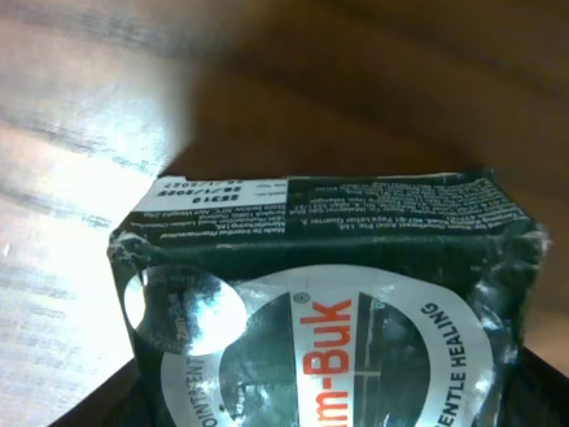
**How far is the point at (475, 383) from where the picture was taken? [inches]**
About 2.6 inches

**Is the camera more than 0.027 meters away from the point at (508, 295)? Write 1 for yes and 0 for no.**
1

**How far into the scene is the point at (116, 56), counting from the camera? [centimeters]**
About 7.0 centimeters

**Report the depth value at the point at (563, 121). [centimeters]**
About 7.2 centimeters

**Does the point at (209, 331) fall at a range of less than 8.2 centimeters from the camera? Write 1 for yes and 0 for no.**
1

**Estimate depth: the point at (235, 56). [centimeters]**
About 7.0 centimeters

